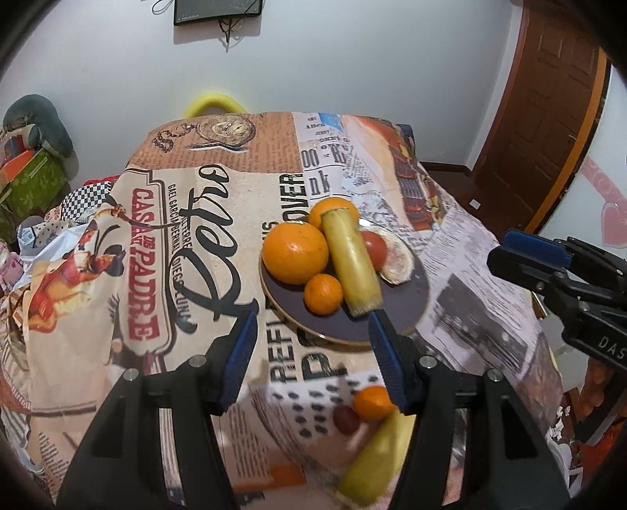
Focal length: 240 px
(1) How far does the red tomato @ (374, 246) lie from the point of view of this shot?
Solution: It's about 25.9 centimeters away.
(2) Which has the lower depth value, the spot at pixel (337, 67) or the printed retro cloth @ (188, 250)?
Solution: The printed retro cloth @ (188, 250) is closest.
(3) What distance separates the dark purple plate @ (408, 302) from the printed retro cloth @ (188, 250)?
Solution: Around 25.7 centimeters, point to point.
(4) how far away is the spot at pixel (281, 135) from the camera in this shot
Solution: 46.9 centimeters or so.
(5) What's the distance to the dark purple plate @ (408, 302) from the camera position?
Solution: Its depth is about 24.7 centimeters.
